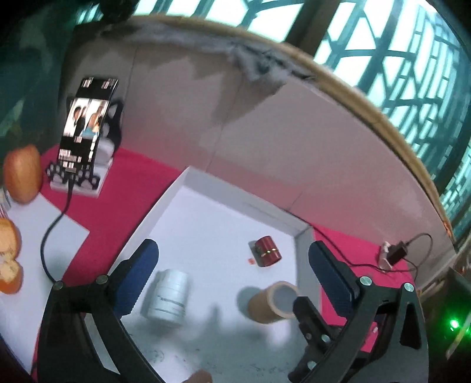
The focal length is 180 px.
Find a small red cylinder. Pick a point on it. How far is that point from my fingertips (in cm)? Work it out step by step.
Where the fingertips would meet: pixel (232, 240), depth ≈ 13.1 cm
Small red cylinder: pixel (265, 247), depth ≈ 26.0 cm
Forward = object depth − fingertip depth = 26.0 − 13.1 = 12.9 cm
Right of the fingertips ≈ 4.9 cm
Down from the fingertips ≈ 4.7 cm
Straight-line distance = √(forward² + right² + down²) = √(12.9² + 4.9² + 4.7²) = 14.6 cm
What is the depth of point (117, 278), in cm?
6.7
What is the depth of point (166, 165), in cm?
34.0
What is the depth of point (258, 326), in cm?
18.4
